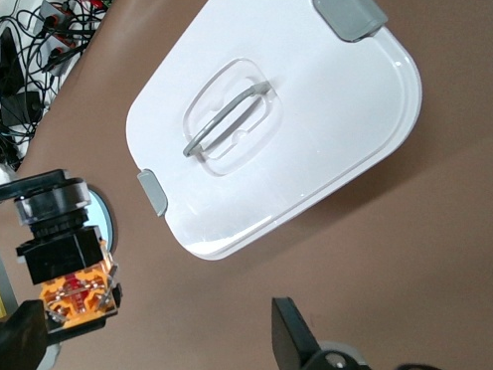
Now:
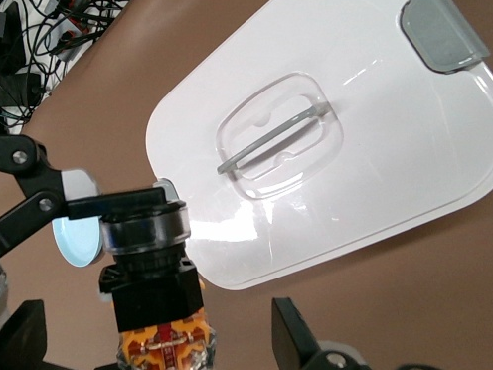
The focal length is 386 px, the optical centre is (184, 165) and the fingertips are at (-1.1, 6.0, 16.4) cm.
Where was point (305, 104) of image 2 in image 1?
[248, 85]
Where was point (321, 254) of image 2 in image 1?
[278, 217]
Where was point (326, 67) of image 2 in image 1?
[262, 50]
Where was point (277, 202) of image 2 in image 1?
[239, 175]
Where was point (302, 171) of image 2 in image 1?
[255, 145]
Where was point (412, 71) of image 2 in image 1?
[329, 43]
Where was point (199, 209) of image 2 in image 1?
[177, 191]
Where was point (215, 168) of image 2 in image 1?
[182, 152]
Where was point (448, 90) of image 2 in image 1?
[358, 56]
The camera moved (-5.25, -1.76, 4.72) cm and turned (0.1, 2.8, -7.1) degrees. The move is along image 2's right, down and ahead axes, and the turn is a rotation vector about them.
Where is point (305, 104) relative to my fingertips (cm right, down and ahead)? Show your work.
Same point in image 1: (248, 85)
Lens distortion: small
Without the rotation = (248, 85) rotated by (-0.1, -2.8, 7.1) degrees = (238, 94)
Disparity in x = 238 - 305 = -67 px
Pixels from centre = 238 - 184 = 54 px
Depth = (focal length · move right - pixels from centre · move ahead) / disparity = (386 · (-5.25) - 54 · 4.72) / (-67) = (-2026.5 - 254.88) / (-67) = -2281.38 / (-67) = 34.1 cm
Right of the camera = (x - centre x) · depth / focal length = (305 - 184) · 34.1 / 386 = 10.7 cm
Down from the camera = (y - centre y) · depth / focal length = (104 - 165) · 34.1 / 386 = -5.4 cm
From the fingertips = (right, down, depth) - fingertips = (10.7, -5.4, 34.1) - (-1.1, 6.0, 16.4) = (11.8, -11.4, 17.7) cm
Between the fingers? no
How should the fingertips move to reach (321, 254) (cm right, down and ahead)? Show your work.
Same point in image 1: (278, 217)
Lens distortion: small
Without the rotation = (278, 217) rotated by (-0.1, -2.8, 7.1) degrees = (251, 227)
Disparity in x = 251 - 321 = -70 px
Pixels from centre = 251 - 184 = 67 px
Depth = (focal length · move right - pixels from centre · move ahead) / disparity = (386 · (-5.25) - 67 · 4.72) / (-70) = (-2026.5 - 316.24) / (-70) = -2342.74 / (-70) = 33.5 cm
Right of the camera = (x - centre x) · depth / focal length = (321 - 184) · 33.5 / 386 = 11.9 cm
Down from the camera = (y - centre y) · depth / focal length = (254 - 165) · 33.5 / 386 = 7.7 cm
From the fingertips = (right, down, depth) - fingertips = (11.9, 7.7, 33.5) - (-1.1, 6.0, 16.4) = (13.0, 1.7, 17.1) cm
Between the fingers? no
